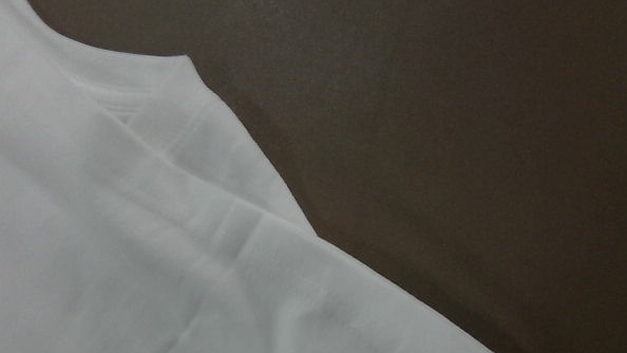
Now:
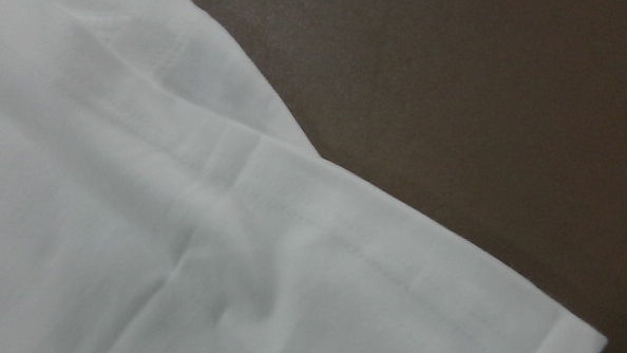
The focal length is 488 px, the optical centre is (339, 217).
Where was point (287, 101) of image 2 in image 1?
[287, 182]
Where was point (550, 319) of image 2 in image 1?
out of view
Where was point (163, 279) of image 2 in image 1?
[174, 341]
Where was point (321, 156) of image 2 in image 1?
[316, 233]
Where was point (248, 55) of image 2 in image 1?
[253, 137]
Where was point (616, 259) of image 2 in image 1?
[571, 339]
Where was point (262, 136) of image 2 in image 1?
[264, 214]
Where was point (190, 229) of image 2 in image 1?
[199, 297]
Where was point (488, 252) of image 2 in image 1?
[460, 328]
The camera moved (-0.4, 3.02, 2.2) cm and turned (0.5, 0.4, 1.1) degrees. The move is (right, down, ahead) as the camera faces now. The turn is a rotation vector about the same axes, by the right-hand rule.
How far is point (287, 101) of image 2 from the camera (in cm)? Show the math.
In image 1: (287, 182)
Lens distortion: small
Corrected for the turn = (287, 182) rotated by (-0.5, -0.4, -1.1) degrees = (283, 187)
Shift in y = 187 - 101 = 86 px
Pixels from centre = 187 - 217 = -30 px
Depth = (focal length · move down - pixels from centre · move ahead) / shift = (488 · 3.02 - (-30) · 2.2) / 86 = (1473.76 - (-66)) / 86 = 1539.76 / 86 = 17.9 cm
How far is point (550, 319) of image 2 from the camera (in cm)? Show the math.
In image 1: out of view, so can't triangulate
Depth by eye ≈ 14.9 cm
